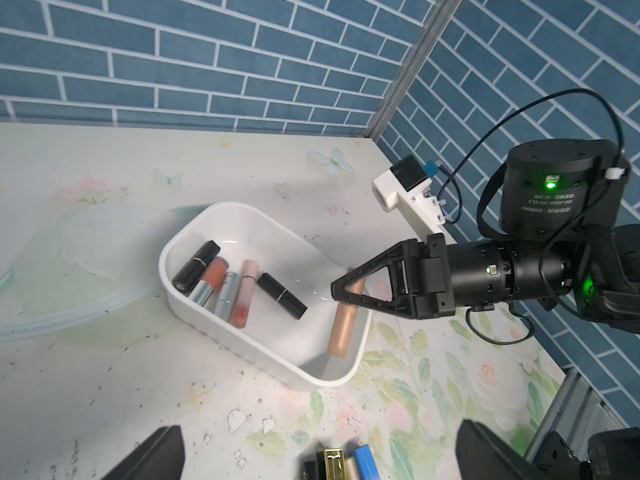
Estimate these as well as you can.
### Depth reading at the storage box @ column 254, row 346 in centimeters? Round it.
29 centimetres

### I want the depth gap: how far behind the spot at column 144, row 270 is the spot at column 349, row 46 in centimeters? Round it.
28 centimetres

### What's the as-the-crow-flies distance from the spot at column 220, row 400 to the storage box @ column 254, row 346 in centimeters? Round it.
7 centimetres

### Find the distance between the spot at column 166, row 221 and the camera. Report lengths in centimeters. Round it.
41 centimetres

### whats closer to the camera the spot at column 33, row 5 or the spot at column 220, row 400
the spot at column 220, row 400

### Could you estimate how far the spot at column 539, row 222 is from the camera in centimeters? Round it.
22 centimetres

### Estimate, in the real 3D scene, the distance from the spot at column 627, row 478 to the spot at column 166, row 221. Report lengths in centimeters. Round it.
63 centimetres

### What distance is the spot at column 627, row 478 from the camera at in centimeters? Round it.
32 centimetres

